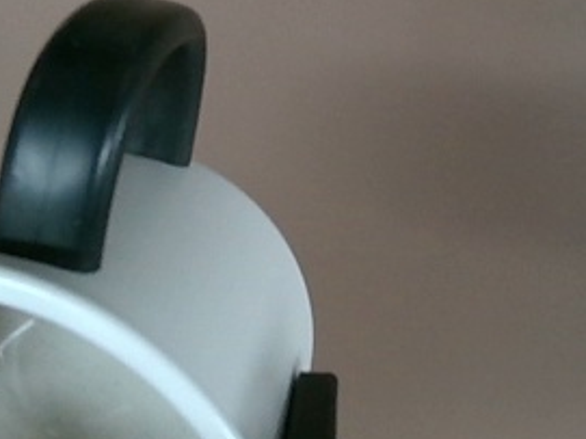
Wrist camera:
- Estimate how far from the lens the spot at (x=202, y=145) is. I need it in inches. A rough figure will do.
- roughly 19 inches
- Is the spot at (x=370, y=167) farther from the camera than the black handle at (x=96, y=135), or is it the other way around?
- the spot at (x=370, y=167)
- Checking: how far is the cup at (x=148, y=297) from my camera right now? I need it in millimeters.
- roughly 122 millimeters
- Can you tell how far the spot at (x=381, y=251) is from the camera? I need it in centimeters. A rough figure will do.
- roughly 50 centimeters
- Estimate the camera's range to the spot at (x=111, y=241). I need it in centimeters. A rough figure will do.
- roughly 13 centimeters
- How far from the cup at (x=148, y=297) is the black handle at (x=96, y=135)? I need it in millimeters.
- roughly 25 millimeters
